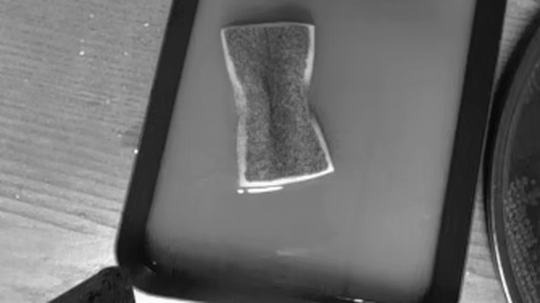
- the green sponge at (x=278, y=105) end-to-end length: 0.09 meters
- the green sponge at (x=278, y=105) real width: 0.04 meters
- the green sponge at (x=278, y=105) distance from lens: 0.30 meters
